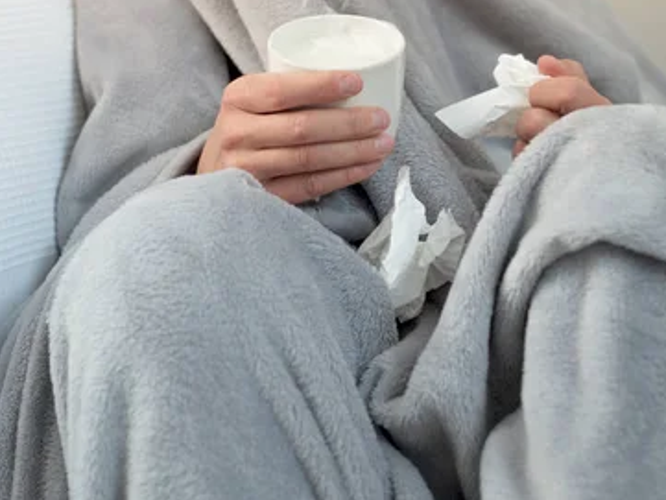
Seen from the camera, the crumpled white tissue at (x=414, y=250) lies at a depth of 927 mm.
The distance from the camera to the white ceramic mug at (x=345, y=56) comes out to 920 mm.
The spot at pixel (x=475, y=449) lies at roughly 815 mm from the camera.
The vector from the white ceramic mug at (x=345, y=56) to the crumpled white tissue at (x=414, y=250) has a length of 131 mm.
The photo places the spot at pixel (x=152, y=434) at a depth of 755 mm.
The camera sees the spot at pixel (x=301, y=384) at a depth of 806 mm.
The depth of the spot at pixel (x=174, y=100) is 1050 mm.
